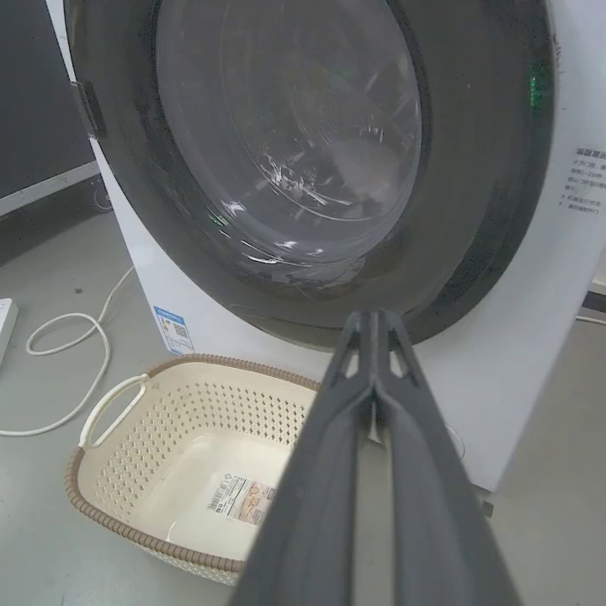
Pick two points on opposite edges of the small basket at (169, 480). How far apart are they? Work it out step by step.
True span ~ 25.1 cm
Edge pixels: (142, 548), (221, 357)
Span in pixels = sqrt((221 - 142)**2 + (548 - 357)**2) = 207 px
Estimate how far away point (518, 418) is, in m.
0.462
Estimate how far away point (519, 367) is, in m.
0.420
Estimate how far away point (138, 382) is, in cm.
54.9
